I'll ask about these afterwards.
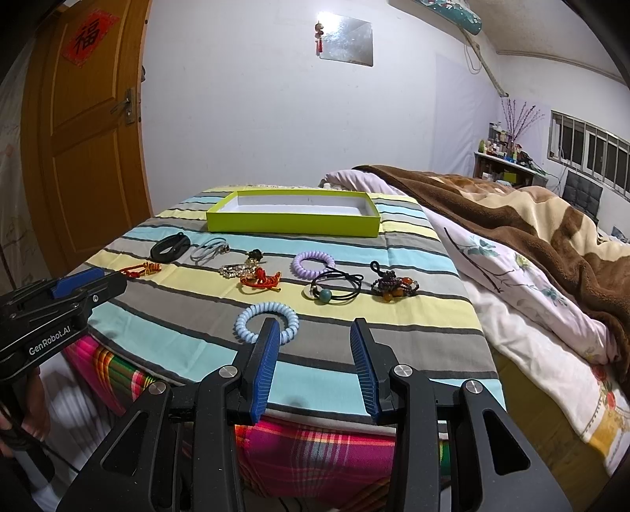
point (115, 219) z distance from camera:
0.94 meters.
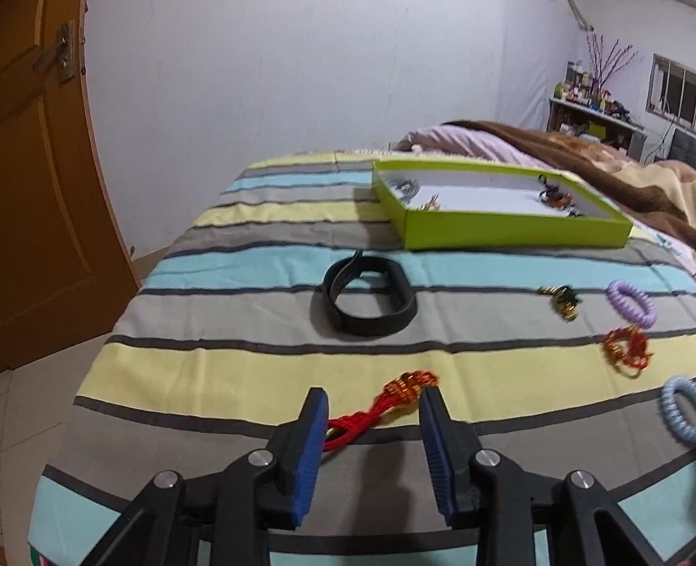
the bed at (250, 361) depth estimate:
0.17 meters.
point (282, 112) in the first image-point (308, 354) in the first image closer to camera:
Point (308, 354) in the first image.
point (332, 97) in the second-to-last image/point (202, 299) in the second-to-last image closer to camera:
Point (202, 299) in the second-to-last image.
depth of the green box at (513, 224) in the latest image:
0.24 meters.
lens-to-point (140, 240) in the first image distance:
0.36 meters.
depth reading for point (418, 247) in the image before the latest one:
0.33 meters.
